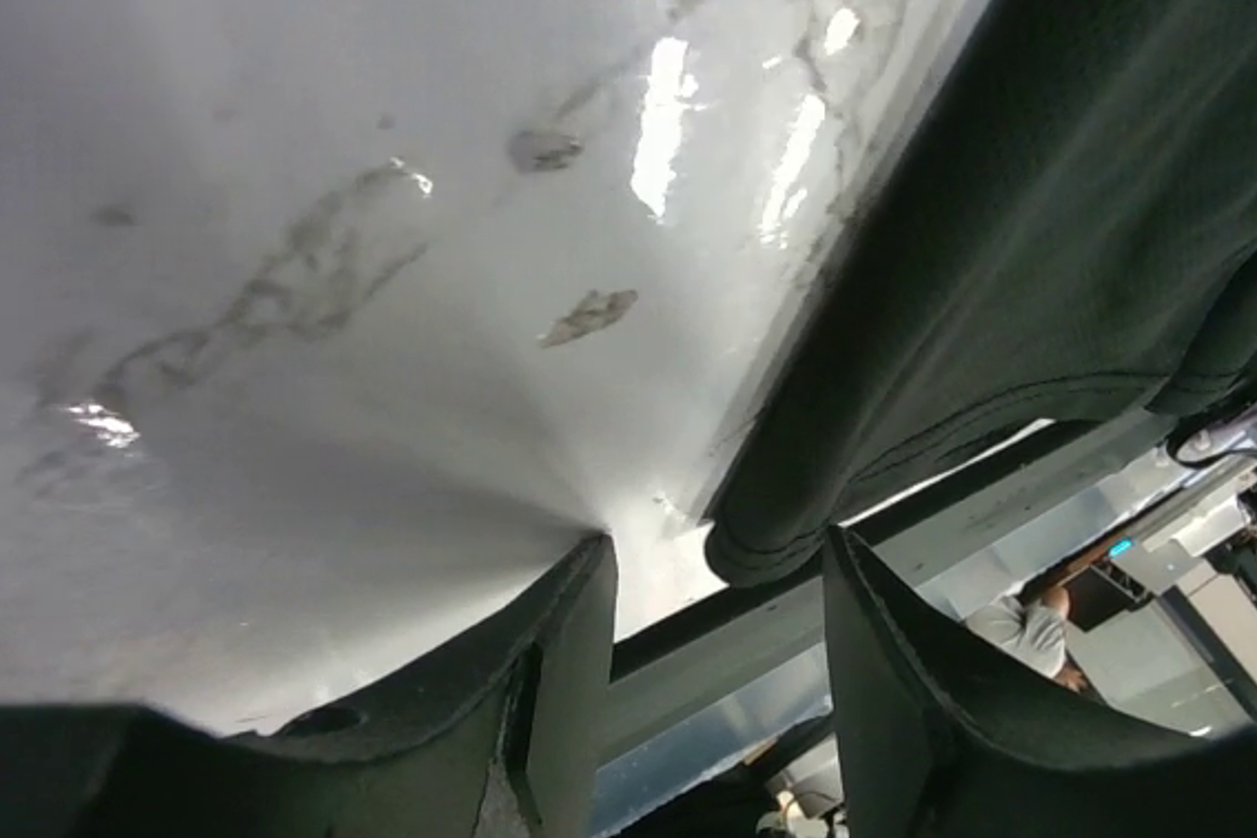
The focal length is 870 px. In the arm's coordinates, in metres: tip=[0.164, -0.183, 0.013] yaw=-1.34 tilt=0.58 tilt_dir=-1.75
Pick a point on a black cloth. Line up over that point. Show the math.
Black cloth: pixel (1176, 116)
Where the gripper would land: (679, 500)
Error right in the image ≈ 0.079 m
Error up in the image ≈ 0.053 m
Image right, in the arm's axes = (cos(yaw), sin(yaw)) = (cos(-1.34), sin(-1.34)) = (0.229, -0.973)
Image up, in the arm's axes = (-sin(yaw), cos(yaw)) = (0.973, 0.229)
Move = error right × image right + error up × image up = 0.079 × (0.229, -0.973) + 0.053 × (0.973, 0.229) = (0.070, -0.065) m
Target = tip + move = (0.164, -0.183) + (0.070, -0.065) = (0.234, -0.248) m
Length of the move = √(0.070² + (-0.065)²) = 0.096 m
Lined up already (within 0.02 m)? 0.096 ≥ 0.02, so no
